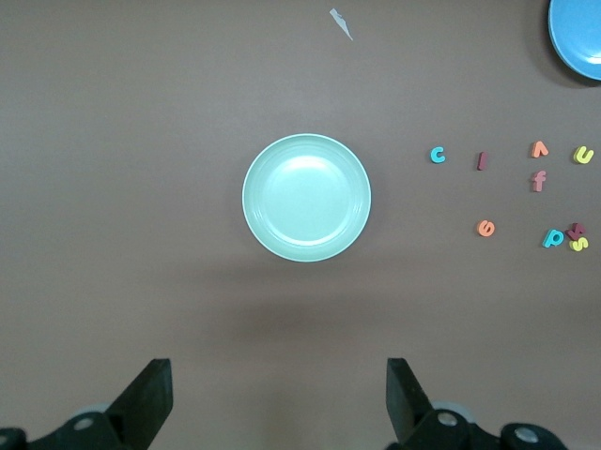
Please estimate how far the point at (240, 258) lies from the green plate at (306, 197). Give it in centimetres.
14.7

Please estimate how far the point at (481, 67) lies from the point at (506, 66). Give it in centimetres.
3.9

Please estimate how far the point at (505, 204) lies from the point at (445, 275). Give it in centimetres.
15.0

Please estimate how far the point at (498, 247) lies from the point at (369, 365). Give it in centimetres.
29.3

